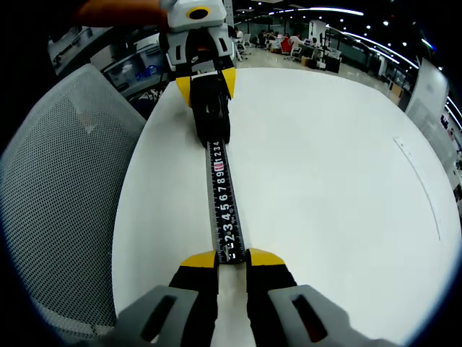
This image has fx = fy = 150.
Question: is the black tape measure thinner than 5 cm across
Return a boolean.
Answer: True

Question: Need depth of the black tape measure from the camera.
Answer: About 11.9 cm.

